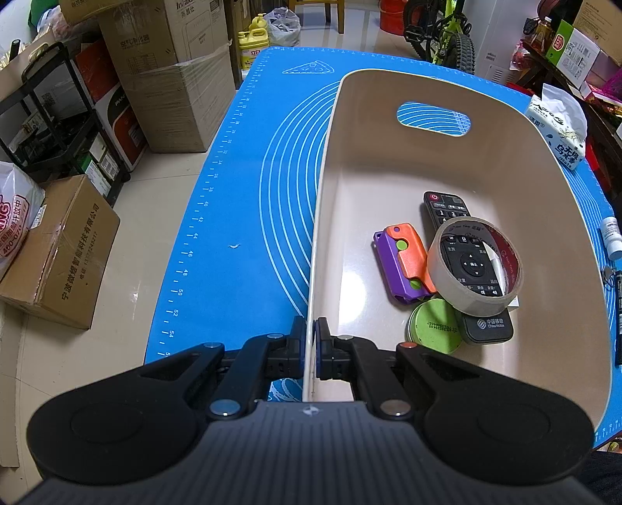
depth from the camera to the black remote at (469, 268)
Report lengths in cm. Approximately 21.2 cm.
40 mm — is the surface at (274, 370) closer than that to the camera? No.
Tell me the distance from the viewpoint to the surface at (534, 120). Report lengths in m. Approximately 0.348 m.
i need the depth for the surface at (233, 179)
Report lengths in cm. Approximately 30.4 cm.
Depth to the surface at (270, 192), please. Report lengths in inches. Approximately 11.6 in.
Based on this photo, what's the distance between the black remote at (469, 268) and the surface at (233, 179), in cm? Approximately 25.2 cm.
